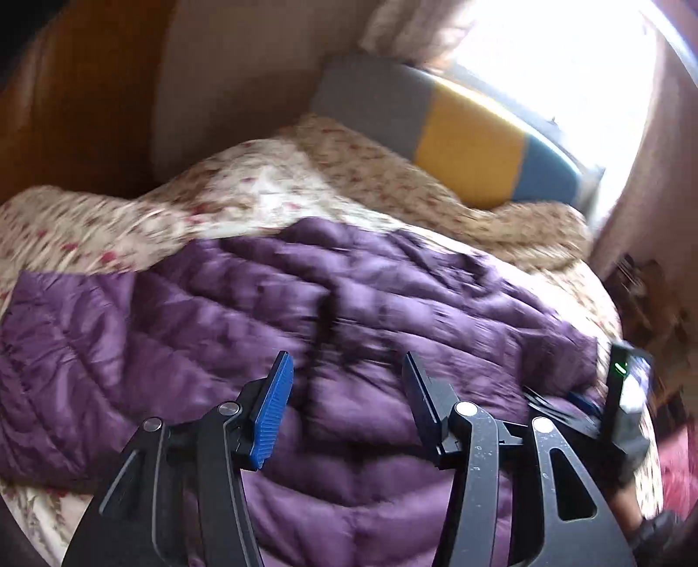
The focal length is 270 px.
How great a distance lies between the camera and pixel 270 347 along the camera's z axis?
0.16 m

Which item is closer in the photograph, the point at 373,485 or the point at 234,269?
the point at 373,485

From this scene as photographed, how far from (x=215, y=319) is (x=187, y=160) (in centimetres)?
145.3

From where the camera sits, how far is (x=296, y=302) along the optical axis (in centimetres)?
19.0

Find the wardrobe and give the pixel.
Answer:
(83, 87)

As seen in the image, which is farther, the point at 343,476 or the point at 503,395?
the point at 503,395

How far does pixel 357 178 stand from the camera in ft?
2.60

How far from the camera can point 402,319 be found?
0.753 feet

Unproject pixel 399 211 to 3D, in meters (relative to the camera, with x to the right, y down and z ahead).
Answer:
(0.163, -0.256, 0.824)

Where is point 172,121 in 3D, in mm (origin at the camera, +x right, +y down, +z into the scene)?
(-940, -912, 992)

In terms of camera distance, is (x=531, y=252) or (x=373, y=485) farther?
(x=531, y=252)

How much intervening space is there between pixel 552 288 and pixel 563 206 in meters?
0.48

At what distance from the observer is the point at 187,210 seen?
37.0cm

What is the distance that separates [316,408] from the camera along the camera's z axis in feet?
0.50

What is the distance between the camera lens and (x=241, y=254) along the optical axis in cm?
20.8

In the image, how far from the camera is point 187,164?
3.795 feet

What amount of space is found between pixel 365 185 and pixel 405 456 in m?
0.79

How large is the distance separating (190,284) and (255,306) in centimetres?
5.5
